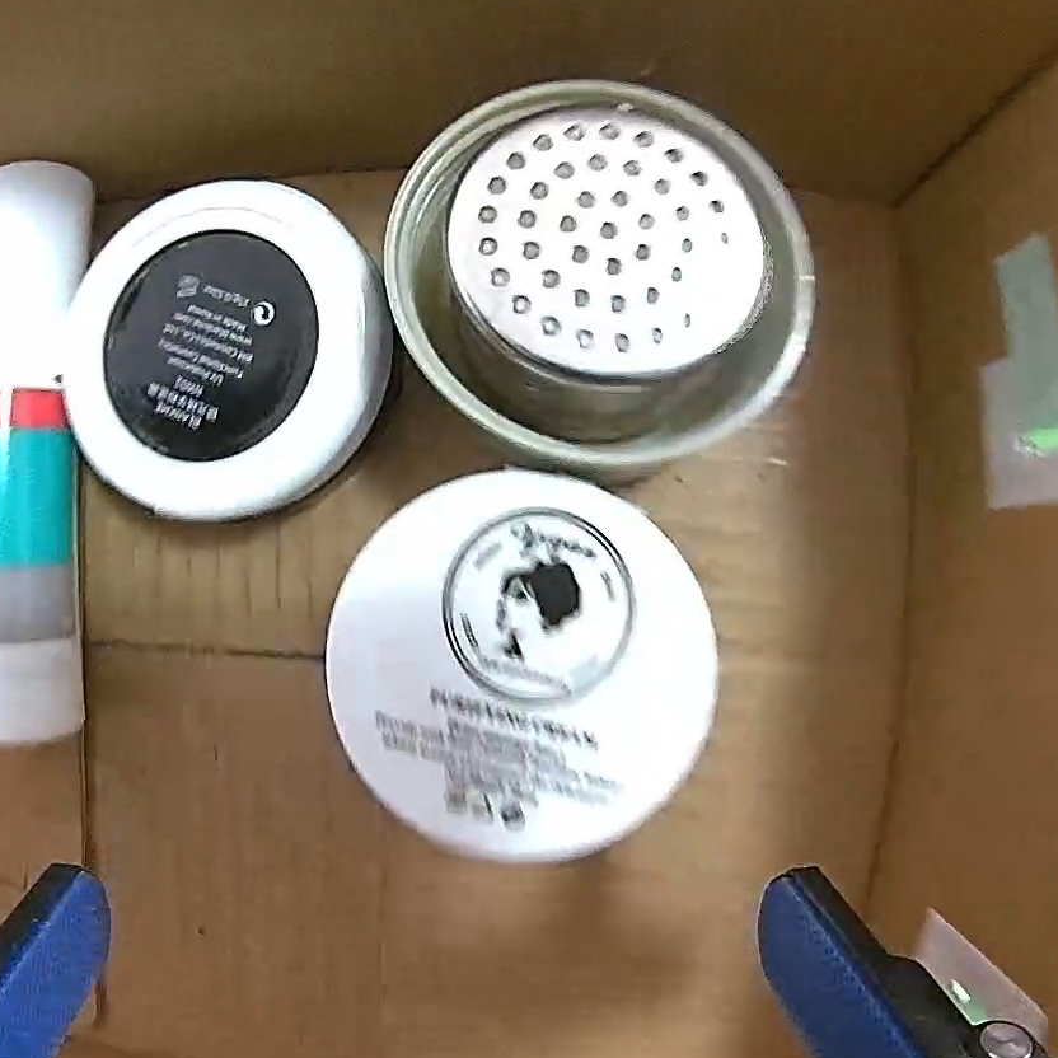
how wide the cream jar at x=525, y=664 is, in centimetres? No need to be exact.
roughly 7 cm
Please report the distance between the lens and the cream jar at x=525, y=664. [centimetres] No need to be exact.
roughly 13 cm
